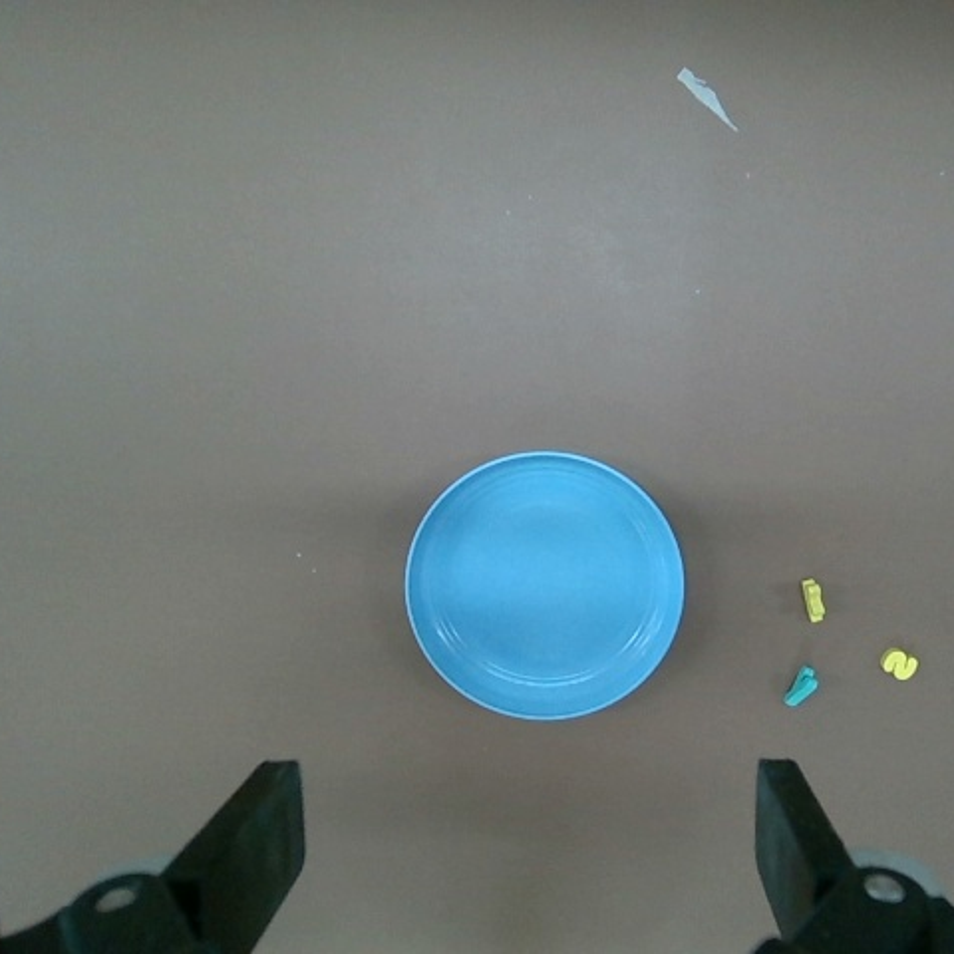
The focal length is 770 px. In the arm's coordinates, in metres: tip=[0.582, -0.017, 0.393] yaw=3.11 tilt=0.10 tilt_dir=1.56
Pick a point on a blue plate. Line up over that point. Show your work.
Blue plate: at (545, 571)
Going straight down, the gripper lands at: (565, 470)
Offset right in the picture: about -0.017 m
Offset up in the picture: about -0.076 m
Picture right, in the arm's axes = (cos(yaw), sin(yaw)) = (cos(3.11), sin(3.11)) = (-1.000, 0.032)
Picture up, in the arm's axes = (-sin(yaw), cos(yaw)) = (-0.032, -1.000)
Move = offset right * picture right + offset up * picture up = -0.017 * (-1.000, 0.032) + (-0.076) * (-0.032, -1.000) = (0.019, 0.075) m
Goal = tip + move = (0.582, -0.017) + (0.019, 0.075) = (0.601, 0.058) m
Length of the move = sqrt(0.019^2 + 0.075^2) = 0.077 m
Lined up before the move (within 0.02 m)? 0.077 >= 0.02, so no
